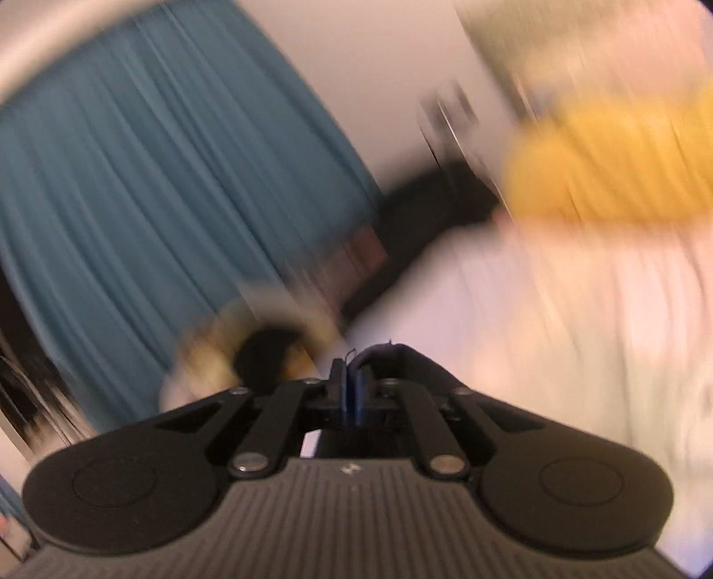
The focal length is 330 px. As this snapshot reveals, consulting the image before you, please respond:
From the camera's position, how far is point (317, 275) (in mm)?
1321

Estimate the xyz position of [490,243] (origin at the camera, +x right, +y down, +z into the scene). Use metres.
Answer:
(0.207, -0.067, 0.463)

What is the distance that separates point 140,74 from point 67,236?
812mm

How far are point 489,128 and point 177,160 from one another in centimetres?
121.9

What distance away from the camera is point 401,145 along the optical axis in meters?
1.29

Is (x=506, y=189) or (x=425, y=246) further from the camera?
(x=425, y=246)

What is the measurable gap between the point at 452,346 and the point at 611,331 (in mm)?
166

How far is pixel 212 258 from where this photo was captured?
129.7cm

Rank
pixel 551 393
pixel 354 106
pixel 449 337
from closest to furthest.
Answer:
pixel 551 393, pixel 449 337, pixel 354 106

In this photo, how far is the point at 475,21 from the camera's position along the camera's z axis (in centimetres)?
60.5

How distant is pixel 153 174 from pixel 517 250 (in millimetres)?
1364

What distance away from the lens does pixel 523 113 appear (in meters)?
0.70

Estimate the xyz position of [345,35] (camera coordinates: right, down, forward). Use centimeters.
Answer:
(-2.3, -99.7, 103.0)

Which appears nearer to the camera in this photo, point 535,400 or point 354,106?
point 535,400

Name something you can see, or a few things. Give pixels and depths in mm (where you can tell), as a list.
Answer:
- white sheet [557,334]: 253 mm
- sweatpants [401,356]
- blue curtain [156,201]: 1179 mm

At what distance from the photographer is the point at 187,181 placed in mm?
1229

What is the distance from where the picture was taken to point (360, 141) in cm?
147.2

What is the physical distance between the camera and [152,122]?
1133 mm
